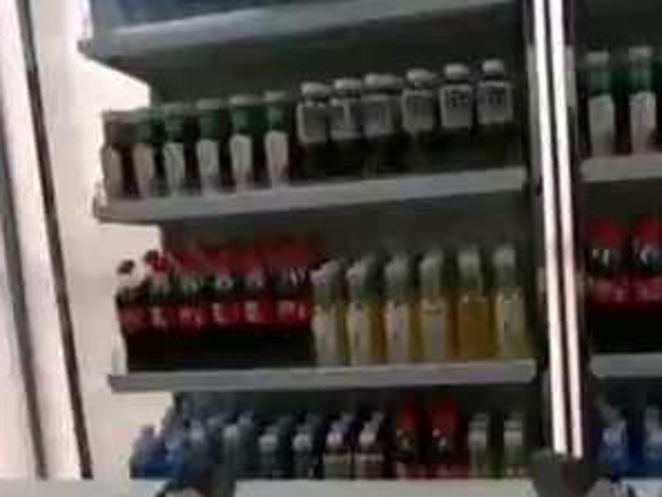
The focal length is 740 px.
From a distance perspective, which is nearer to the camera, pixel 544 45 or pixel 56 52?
pixel 544 45

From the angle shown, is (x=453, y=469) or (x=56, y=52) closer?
(x=453, y=469)

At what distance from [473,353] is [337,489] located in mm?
768

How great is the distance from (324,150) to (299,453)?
61.2cm

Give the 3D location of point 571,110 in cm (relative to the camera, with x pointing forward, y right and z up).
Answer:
(121.6, 39.7, 22.5)

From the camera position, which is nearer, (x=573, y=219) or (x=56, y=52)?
(x=573, y=219)

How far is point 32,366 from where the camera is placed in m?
2.360

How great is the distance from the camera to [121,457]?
231.8 cm

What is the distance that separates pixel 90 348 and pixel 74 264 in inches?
10.46

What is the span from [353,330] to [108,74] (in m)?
1.251

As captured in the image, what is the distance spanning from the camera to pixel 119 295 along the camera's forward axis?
1584 millimetres

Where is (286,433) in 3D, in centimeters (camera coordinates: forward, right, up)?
(157.3, -9.5, -40.0)

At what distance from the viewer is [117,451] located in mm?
2321

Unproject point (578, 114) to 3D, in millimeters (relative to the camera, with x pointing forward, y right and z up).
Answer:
(1335, 448, 239)

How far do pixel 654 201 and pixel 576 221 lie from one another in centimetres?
42.4

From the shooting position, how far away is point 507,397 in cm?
153.1

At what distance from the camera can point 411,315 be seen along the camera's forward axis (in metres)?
1.421

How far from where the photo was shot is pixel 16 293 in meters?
2.352

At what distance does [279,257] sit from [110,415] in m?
1.112

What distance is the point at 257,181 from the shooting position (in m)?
1.538

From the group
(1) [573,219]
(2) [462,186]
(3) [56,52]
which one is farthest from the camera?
(3) [56,52]

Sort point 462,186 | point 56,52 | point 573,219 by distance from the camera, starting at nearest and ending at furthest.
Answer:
point 573,219, point 462,186, point 56,52

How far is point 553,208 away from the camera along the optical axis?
1201mm
